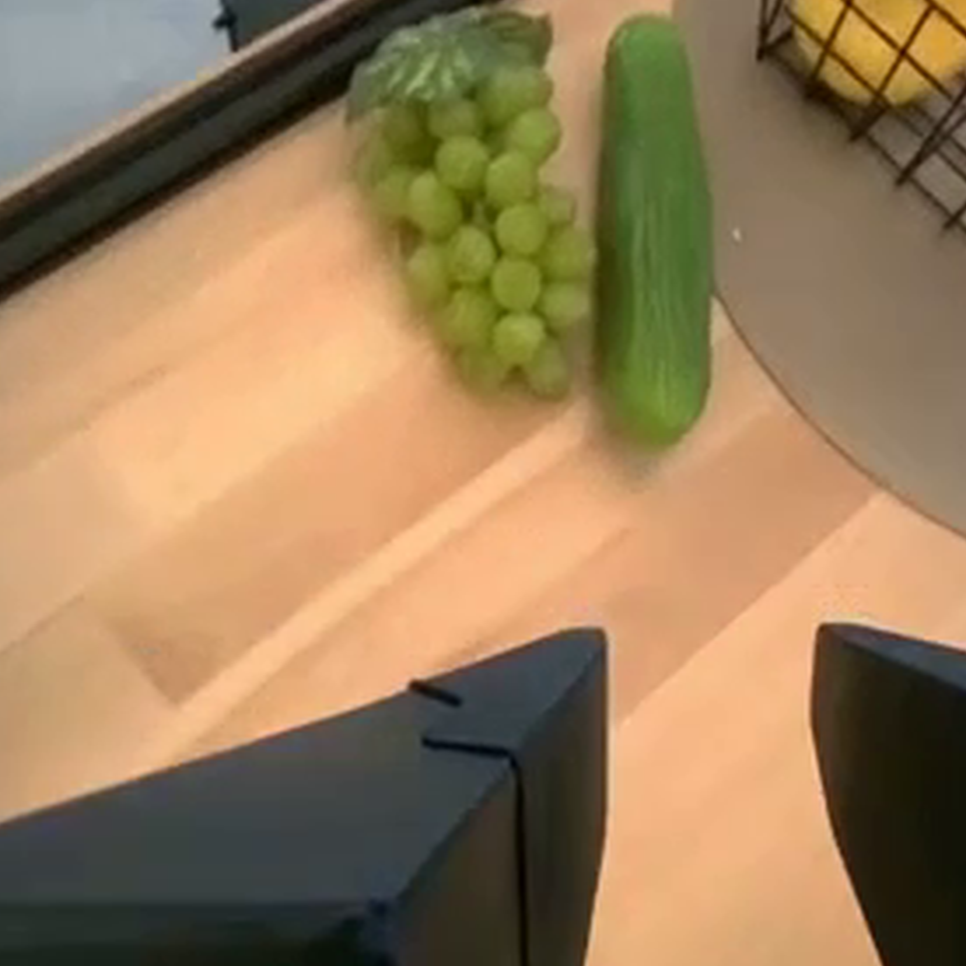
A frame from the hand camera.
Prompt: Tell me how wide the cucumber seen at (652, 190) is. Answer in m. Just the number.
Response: 0.040

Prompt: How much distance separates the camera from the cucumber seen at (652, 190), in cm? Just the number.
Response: 40.1

